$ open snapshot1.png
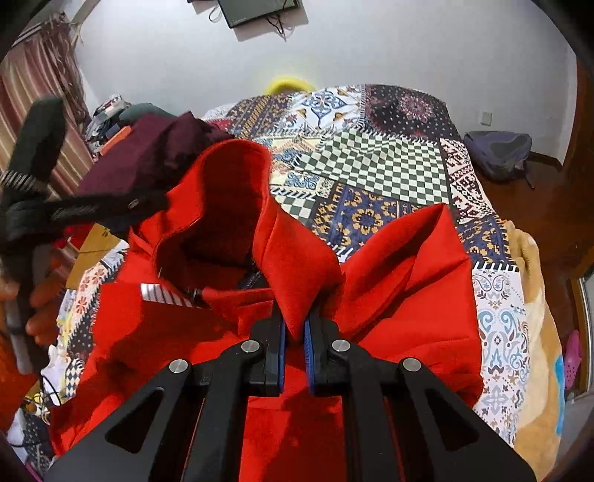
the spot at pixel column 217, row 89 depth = 46 in.
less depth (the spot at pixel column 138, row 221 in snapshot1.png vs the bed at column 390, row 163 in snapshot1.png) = The spot at pixel column 138, row 221 in snapshot1.png.
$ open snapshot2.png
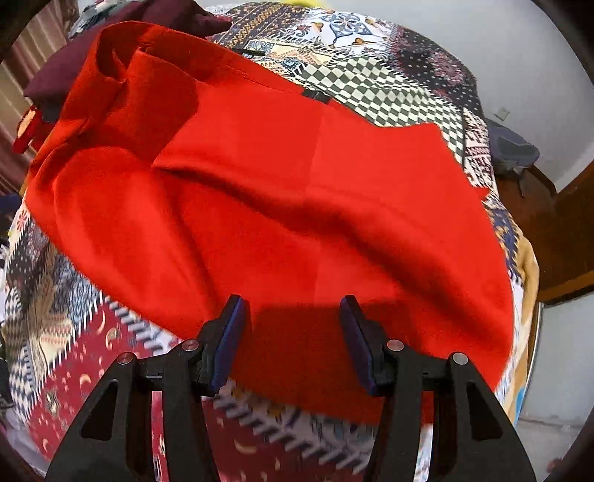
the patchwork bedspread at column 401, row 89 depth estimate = 11 in.
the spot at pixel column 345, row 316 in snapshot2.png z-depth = 4 in.
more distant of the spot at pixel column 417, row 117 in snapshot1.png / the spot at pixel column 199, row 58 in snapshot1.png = The spot at pixel column 199, row 58 in snapshot1.png.
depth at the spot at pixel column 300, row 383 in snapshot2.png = 4 in.
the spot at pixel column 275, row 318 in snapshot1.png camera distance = 4 in.
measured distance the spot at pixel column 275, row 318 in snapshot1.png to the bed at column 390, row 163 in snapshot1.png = 15 in.
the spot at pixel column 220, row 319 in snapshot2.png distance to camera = 4 in.
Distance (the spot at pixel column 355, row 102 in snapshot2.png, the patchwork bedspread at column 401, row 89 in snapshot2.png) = 5 in.
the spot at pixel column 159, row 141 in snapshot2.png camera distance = 6 in.
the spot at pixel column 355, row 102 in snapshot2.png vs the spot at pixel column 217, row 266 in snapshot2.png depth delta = 5 in.
